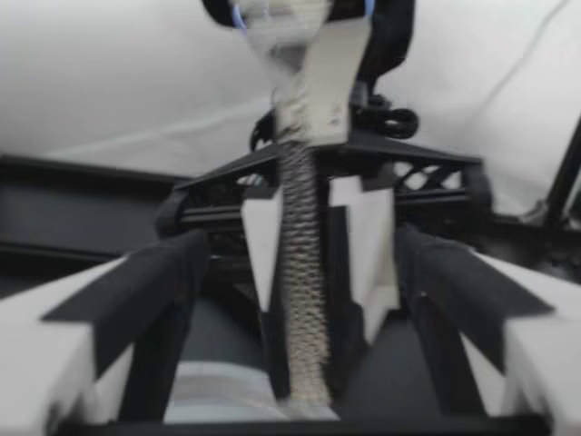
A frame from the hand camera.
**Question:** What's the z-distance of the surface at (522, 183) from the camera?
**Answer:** It's roughly 760 mm from the lens.

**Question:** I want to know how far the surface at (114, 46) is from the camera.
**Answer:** Approximately 802 mm.

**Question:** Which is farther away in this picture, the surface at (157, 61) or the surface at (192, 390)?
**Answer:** It would be the surface at (157, 61).

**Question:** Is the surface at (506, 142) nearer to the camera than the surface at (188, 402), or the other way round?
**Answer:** the surface at (188, 402)

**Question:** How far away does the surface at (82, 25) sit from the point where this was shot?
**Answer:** Estimated at 784 mm.

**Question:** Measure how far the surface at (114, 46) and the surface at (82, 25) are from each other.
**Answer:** I get 48 mm.

